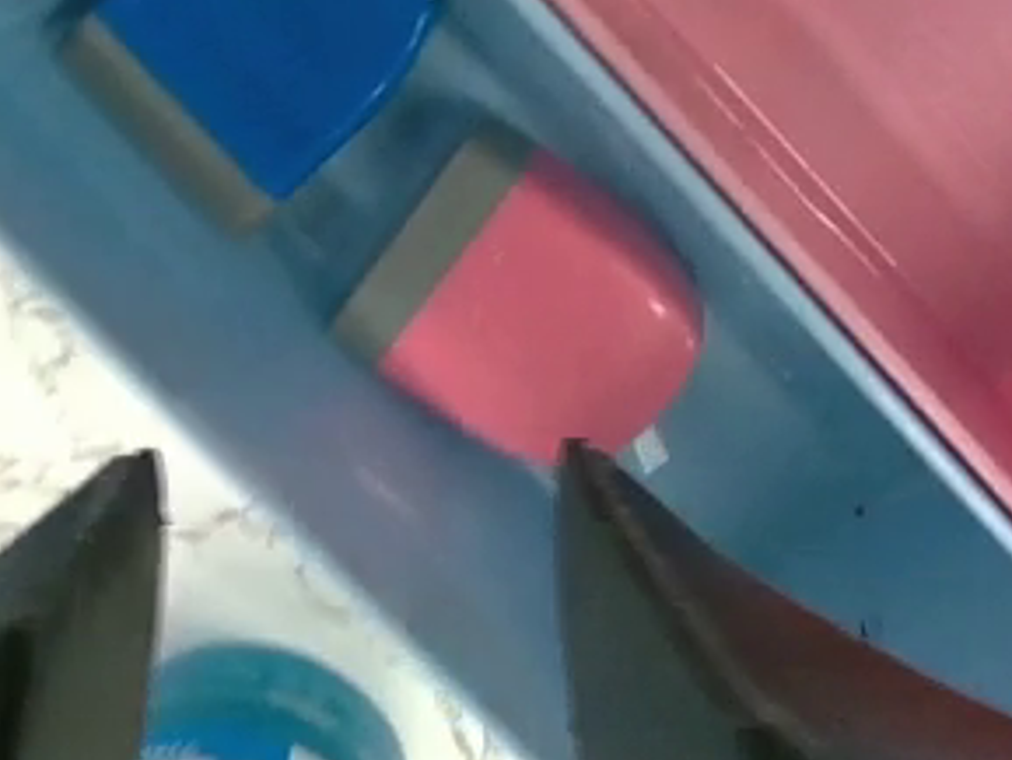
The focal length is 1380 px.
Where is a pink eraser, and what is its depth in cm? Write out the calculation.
Location: (527, 306)
Edges: (408, 222), (663, 407)
Size in pixels = √((663 − 408)² + (407 − 222)²) = 315 px
True size ≈ 5.1 cm
Distance = focal length × true size / size in pixels = 1380 × 5.1 / 315 = 22.3 cm
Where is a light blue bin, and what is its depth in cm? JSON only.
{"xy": [807, 471], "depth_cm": 24.5}
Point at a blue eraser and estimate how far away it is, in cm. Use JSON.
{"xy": [267, 19], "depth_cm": 21.1}
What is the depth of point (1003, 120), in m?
0.221
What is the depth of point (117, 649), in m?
0.116
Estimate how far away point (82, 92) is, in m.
0.221
